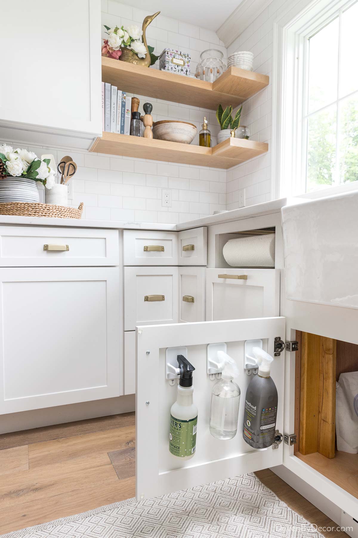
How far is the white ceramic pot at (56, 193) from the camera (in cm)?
172.8
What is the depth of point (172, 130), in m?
2.078
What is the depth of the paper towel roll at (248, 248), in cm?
125.5
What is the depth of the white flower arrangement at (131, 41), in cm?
187.4
